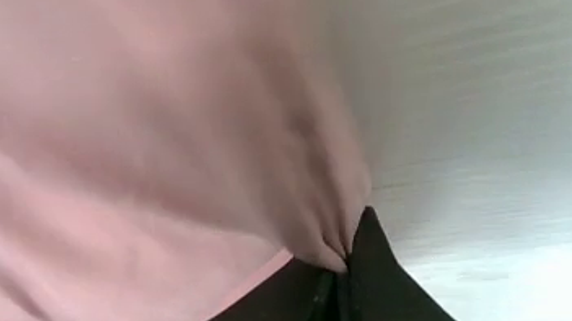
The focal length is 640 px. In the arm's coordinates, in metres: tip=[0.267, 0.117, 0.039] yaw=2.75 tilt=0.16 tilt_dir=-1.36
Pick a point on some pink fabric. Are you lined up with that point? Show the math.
Pink fabric: at (105, 129)
Going straight down, the gripper lands at: (363, 151)
Offset right in the image ≈ -0.068 m
Offset up in the image ≈ 0.004 m
Image right, in the arm's axes = (cos(yaw), sin(yaw)) = (cos(2.75), sin(2.75)) = (-0.924, 0.382)
Image up, in the arm's axes = (-sin(yaw), cos(yaw)) = (-0.382, -0.924)
Move = offset right × image right + offset up × image up = -0.068 × (-0.924, 0.382) + 0.004 × (-0.382, -0.924) = (0.061, -0.030) m
New position = tip + move = (0.267, 0.117) + (0.061, -0.030) = (0.328, 0.087) m
Length of the move = √(0.061² + (-0.030)²) = 0.068 m
Lined up (within 0.02 m)? 0.068 ≥ 0.02, so no
